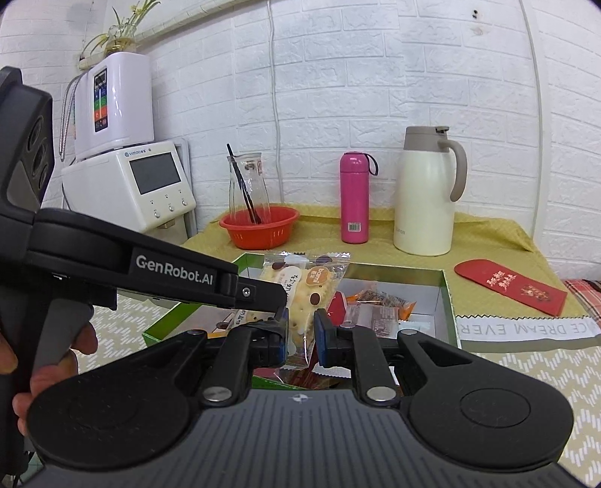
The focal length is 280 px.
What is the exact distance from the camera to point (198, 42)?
2.067 ft

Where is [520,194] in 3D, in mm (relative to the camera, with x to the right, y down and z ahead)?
(531, -121, 515)

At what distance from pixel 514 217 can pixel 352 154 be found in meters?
0.433

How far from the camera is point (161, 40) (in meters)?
0.657

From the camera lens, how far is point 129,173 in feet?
1.932

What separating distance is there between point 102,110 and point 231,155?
431mm

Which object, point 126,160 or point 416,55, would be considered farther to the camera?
point 126,160

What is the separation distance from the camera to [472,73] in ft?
1.514

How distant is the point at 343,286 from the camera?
14.42 inches

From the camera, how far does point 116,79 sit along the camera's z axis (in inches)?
20.69

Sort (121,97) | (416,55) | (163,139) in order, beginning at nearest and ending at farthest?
1. (416,55)
2. (121,97)
3. (163,139)

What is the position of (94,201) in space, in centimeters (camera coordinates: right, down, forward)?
(-59.6, -12.6, 64.6)

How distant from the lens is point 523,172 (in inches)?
19.54

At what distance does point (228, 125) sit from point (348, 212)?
15.93 inches

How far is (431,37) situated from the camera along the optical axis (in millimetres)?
461

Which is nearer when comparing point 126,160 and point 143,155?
point 126,160

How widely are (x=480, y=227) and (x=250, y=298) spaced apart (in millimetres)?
622
